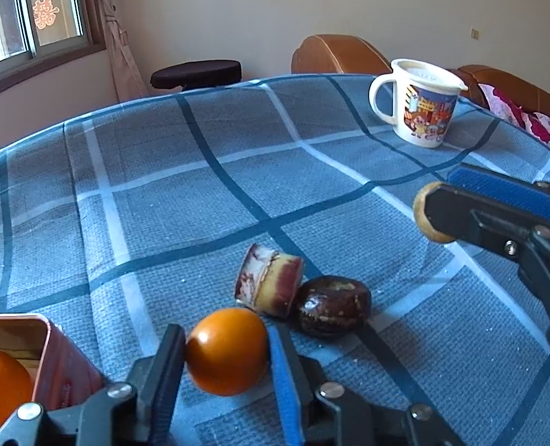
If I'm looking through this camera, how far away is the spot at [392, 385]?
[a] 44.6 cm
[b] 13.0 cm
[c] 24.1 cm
b
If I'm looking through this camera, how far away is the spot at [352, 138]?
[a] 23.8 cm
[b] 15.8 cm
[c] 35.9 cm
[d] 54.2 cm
c
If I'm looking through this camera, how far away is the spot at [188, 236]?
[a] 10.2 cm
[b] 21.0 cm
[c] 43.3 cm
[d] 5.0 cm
b
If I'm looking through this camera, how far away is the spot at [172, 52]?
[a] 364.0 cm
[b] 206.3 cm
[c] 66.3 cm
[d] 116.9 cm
b
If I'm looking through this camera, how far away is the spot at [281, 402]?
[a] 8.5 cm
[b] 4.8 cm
a
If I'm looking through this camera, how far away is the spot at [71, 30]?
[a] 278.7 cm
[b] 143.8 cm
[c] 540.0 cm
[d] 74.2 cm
b
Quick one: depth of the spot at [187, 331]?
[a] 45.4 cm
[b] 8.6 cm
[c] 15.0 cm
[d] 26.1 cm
c
